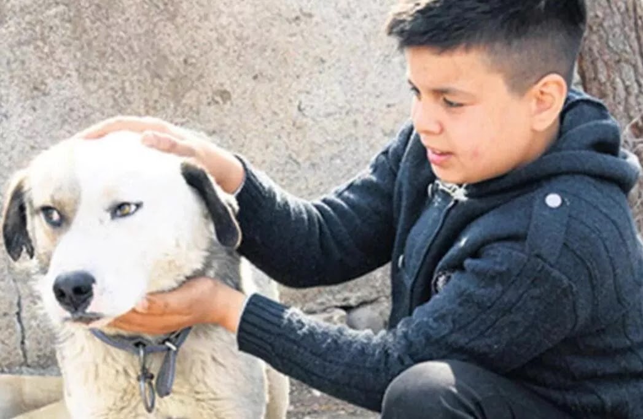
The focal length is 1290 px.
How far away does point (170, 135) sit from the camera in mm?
2816

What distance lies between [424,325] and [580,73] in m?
1.91

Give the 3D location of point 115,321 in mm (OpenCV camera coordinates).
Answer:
(-441, 240, 2748)

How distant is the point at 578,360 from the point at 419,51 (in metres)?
0.69

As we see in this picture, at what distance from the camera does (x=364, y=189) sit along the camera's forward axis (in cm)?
314

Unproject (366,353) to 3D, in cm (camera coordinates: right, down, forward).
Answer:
(9, 29, 261)

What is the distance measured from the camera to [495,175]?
2.62m

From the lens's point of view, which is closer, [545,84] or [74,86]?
[545,84]

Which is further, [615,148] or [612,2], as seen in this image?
[612,2]

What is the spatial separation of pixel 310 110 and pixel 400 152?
159 cm

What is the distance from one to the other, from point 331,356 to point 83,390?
657mm

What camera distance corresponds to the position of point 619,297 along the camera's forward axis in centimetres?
255

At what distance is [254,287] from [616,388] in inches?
40.1

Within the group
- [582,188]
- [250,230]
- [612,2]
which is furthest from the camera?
[612,2]

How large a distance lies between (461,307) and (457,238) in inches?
9.0

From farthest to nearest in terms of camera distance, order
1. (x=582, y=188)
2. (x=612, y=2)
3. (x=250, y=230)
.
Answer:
1. (x=612, y=2)
2. (x=250, y=230)
3. (x=582, y=188)

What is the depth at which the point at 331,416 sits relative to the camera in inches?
167

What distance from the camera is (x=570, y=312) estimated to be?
8.12 feet

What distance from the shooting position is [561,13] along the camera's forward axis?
2594mm

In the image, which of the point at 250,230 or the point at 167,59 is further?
the point at 167,59

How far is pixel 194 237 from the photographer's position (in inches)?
108

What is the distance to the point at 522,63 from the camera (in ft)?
8.35

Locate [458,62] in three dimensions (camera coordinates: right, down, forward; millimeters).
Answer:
(267, -287, 2510)
